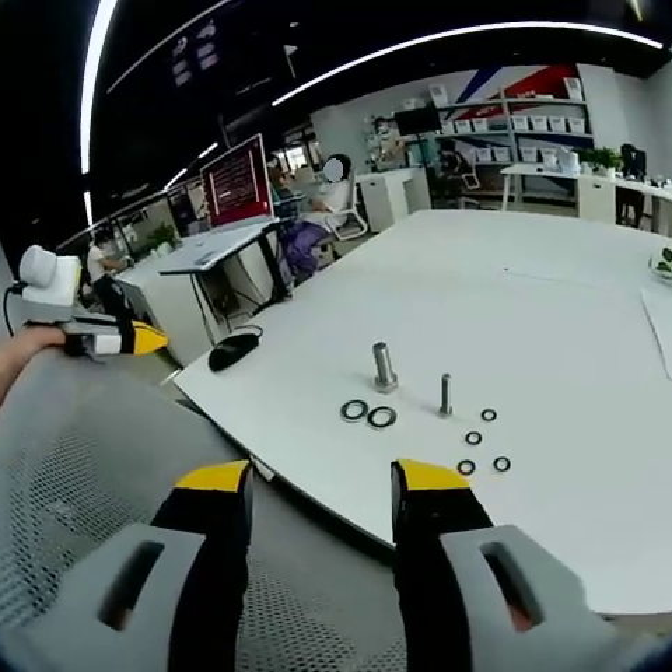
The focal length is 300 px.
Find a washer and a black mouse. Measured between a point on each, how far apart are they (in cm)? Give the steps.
Washer: at (381, 409), depth ≈ 35.6 cm
Black mouse: at (235, 346), depth ≈ 55.7 cm
Offset across the image ≈ 24.3 cm
Depth offset = 55.7 − 35.6 = 20.1 cm
Total distance = √(offset across the image² + depth offset²) = √(24.3² + 20.1²) = 31.5 cm
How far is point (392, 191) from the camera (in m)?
3.506
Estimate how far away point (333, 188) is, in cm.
239.1
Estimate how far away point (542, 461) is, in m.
0.212
